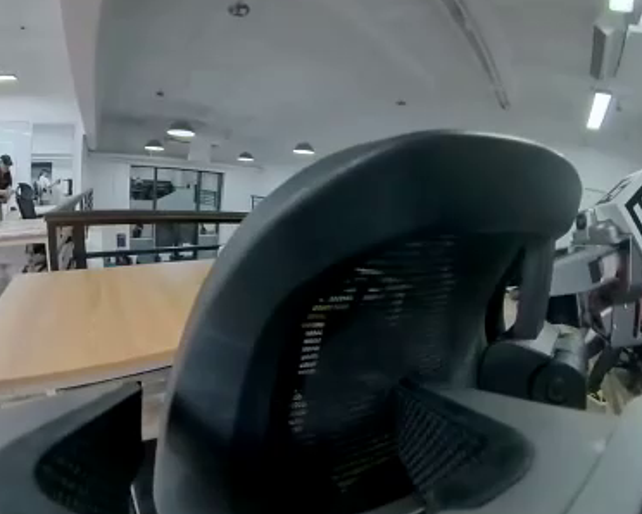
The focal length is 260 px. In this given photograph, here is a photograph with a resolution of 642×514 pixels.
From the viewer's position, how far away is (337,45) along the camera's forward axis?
10.794ft

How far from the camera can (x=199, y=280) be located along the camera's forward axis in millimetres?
1116

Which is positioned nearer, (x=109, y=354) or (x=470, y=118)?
(x=109, y=354)

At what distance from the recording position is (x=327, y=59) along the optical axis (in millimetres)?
3679

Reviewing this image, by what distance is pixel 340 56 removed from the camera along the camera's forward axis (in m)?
3.579

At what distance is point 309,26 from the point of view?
9.352 feet

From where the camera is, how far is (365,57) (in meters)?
3.589

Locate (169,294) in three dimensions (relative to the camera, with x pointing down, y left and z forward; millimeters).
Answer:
(150, 596, 915)

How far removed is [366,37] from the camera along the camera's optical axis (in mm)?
3039

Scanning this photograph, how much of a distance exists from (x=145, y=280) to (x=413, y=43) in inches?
169.53

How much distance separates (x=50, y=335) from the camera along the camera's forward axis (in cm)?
47.9

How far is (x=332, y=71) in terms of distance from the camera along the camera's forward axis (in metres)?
4.065

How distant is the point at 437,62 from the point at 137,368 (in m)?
4.976

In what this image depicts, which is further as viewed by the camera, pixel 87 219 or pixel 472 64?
pixel 472 64

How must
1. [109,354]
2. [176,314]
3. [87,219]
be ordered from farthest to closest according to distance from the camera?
[87,219] → [176,314] → [109,354]

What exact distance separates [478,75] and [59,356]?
5.491 m

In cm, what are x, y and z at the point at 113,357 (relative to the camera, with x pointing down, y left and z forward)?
(26.0, 51.5, 50.1)

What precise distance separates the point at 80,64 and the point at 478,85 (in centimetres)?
552.7

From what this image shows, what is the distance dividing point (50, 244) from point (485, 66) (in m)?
5.145

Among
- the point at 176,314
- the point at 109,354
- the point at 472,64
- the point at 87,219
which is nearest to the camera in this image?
the point at 109,354

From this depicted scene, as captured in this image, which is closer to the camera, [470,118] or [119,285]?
[119,285]

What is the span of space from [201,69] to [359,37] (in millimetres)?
2780

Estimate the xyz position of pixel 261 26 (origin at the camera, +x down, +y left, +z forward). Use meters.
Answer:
(-3.153, 0.682, 2.796)
